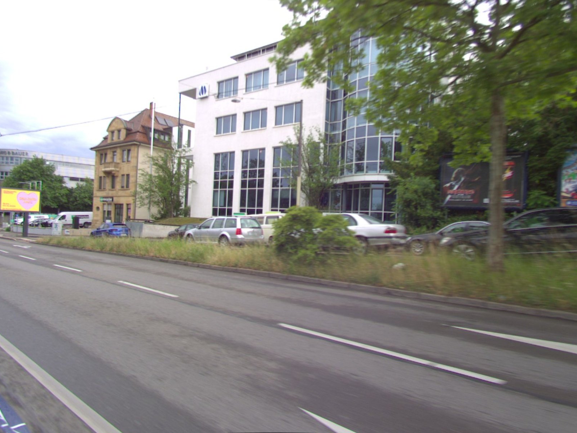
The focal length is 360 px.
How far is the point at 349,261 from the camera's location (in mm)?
10544

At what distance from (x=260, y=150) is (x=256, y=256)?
67.9 ft

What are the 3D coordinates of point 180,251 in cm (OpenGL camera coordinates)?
(-456, -143, -1494)

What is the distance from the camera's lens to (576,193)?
53.1 ft

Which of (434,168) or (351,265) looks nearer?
(351,265)

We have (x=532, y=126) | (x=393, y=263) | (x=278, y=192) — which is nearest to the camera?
(x=393, y=263)

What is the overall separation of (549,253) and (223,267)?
8906 mm

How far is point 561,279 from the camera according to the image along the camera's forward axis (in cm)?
674

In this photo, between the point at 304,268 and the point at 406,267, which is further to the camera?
the point at 304,268

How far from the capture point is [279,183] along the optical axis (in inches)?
1181

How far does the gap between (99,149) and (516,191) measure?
48.1 m

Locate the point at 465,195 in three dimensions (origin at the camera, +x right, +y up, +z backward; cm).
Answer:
(897, 103, -1867)

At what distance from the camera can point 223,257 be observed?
13.0m

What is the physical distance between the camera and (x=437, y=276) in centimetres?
783

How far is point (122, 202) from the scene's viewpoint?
44808 mm

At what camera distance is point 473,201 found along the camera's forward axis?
60.5 ft

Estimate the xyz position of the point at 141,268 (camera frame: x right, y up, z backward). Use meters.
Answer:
(-5.44, -1.87, -13.10)

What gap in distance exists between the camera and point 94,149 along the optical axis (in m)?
49.3

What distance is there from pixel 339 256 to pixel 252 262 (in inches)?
112

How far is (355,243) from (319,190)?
641 inches

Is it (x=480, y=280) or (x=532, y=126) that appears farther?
(x=532, y=126)

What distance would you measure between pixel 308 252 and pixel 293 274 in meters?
0.73

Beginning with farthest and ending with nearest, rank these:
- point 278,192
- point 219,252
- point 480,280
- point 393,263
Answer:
1. point 278,192
2. point 219,252
3. point 393,263
4. point 480,280
